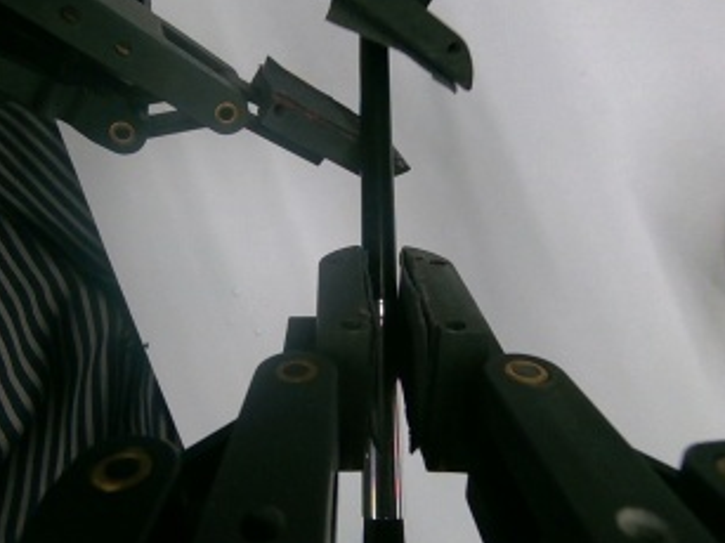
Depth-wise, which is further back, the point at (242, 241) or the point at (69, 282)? The point at (69, 282).
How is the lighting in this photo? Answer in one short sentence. The lighting is dim, with the dark grippers standing out against a pale grey-white background.
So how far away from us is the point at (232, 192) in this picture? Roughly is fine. ~0.26 meters.
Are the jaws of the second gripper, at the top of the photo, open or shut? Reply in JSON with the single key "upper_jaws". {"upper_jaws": "open"}
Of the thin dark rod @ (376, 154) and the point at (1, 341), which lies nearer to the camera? The thin dark rod @ (376, 154).
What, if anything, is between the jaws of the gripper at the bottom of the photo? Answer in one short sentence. A thin, dark, shiny rod is between the jaws.
